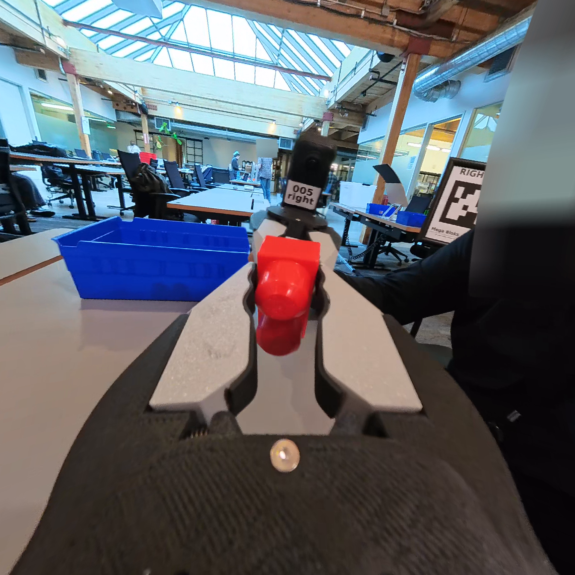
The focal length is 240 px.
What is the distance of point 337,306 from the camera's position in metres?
0.098

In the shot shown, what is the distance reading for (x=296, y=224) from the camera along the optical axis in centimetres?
26.4

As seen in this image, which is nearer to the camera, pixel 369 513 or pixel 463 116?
pixel 369 513

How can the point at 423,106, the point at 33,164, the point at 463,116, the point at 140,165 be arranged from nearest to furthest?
the point at 140,165 → the point at 33,164 → the point at 463,116 → the point at 423,106

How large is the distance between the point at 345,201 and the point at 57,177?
15.424ft

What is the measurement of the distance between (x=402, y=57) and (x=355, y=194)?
2142 millimetres

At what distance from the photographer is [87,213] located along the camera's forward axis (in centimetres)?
395.2

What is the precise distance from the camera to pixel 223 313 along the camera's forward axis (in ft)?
0.308

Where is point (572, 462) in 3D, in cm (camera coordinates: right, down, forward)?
(30.9, 19.0, 26.2)

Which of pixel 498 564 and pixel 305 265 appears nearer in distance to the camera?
pixel 498 564

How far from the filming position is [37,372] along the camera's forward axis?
0.260 metres

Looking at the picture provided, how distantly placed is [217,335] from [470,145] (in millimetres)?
5730

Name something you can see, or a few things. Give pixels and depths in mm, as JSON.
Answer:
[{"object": "red block", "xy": [287, 258], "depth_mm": 121}]

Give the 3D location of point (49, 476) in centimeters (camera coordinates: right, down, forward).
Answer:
(-17.7, 14.0, 17.9)

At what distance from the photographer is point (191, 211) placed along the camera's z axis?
5.929ft

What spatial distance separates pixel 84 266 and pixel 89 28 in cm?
790.2

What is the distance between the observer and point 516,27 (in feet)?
8.394

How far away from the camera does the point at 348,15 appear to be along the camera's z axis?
322.7 centimetres
